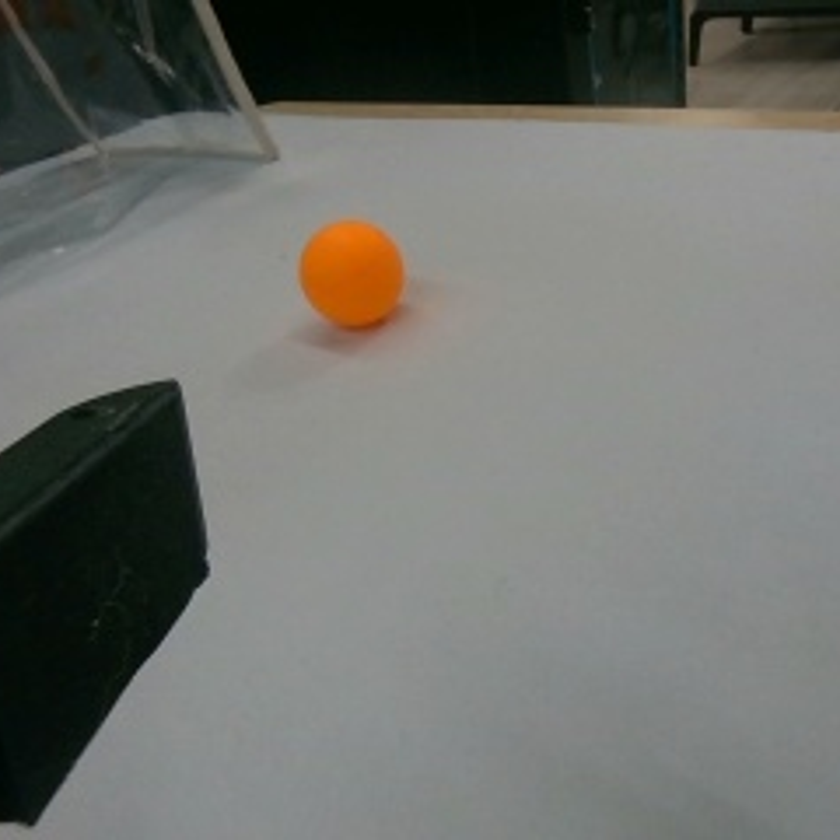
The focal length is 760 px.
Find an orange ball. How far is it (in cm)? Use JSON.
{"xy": [351, 274], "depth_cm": 28.2}
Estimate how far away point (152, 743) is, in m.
0.163
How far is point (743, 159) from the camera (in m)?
0.389
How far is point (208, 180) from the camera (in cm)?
51.5
